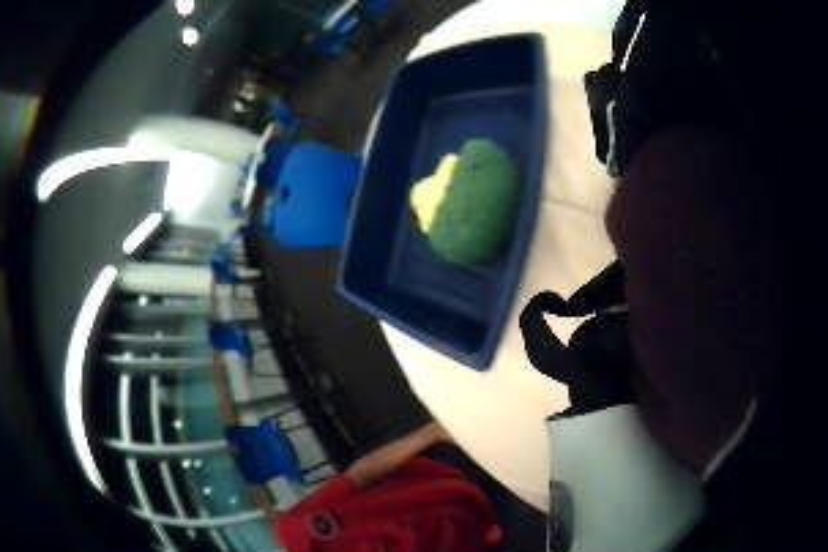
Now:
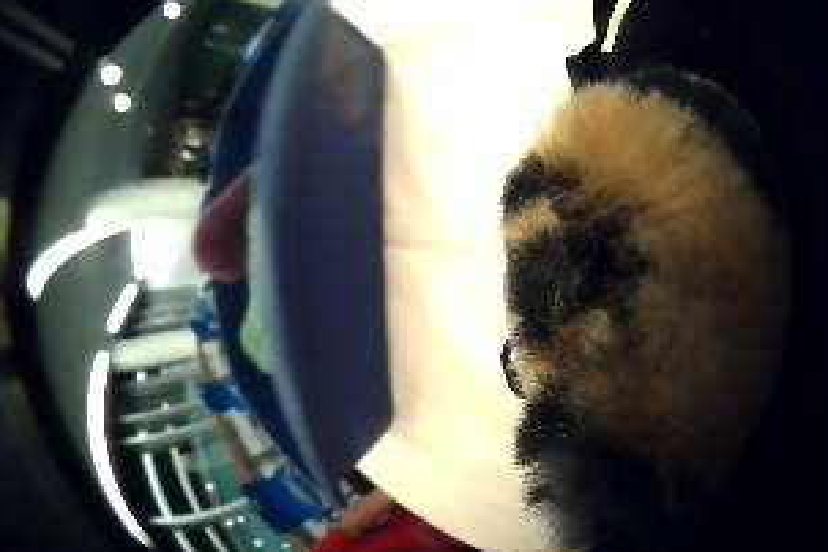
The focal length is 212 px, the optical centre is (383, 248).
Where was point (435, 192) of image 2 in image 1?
[559, 169]
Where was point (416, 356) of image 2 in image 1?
[532, 259]
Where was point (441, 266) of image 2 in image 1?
[558, 205]
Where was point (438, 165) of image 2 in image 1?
[562, 156]
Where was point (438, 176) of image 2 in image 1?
[562, 161]
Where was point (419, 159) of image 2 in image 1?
[552, 151]
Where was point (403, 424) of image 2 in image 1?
hidden
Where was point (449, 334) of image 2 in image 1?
[557, 243]
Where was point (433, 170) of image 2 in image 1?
[559, 158]
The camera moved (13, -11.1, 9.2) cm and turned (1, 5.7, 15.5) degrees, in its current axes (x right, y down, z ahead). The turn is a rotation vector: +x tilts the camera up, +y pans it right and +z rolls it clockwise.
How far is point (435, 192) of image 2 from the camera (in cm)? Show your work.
Match in image 1: (559, 169)
Lens distortion: too large to triangulate
Depth by eye ~ 13.4 cm
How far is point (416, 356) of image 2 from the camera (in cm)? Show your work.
Match in image 1: (532, 259)
Lens distortion: too large to triangulate
Depth by eye ~ 14.9 cm
